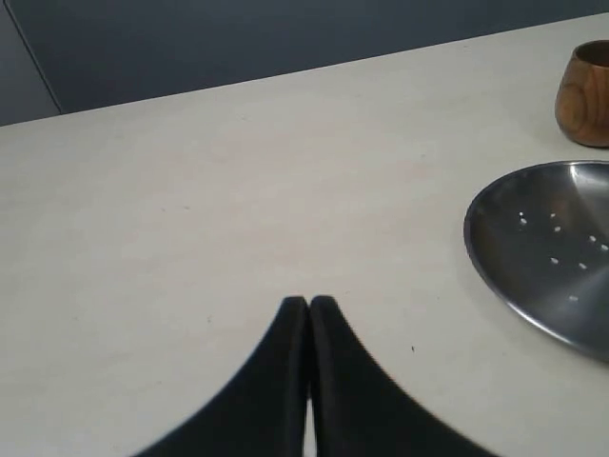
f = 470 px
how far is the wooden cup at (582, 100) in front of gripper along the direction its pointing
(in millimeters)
303 millimeters

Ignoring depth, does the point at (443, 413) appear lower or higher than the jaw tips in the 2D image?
lower

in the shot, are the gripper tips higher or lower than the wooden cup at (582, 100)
lower

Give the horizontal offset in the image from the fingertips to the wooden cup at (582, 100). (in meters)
right 0.233 meters

